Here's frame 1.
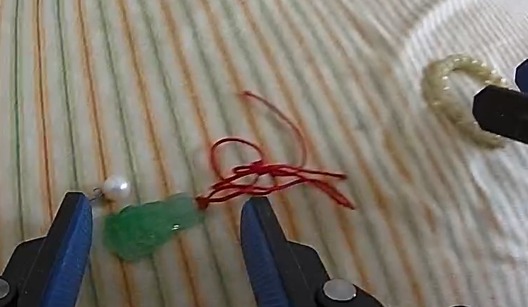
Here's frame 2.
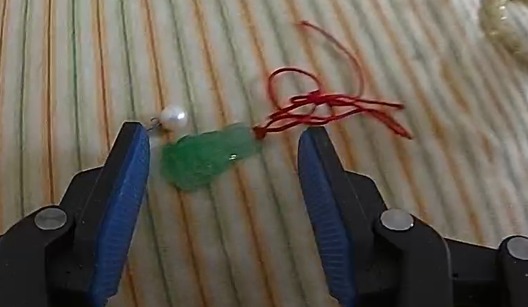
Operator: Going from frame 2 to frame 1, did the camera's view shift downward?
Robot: No.
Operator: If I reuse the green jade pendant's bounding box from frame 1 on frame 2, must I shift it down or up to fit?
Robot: Up.
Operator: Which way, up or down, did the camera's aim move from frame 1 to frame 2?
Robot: Down.
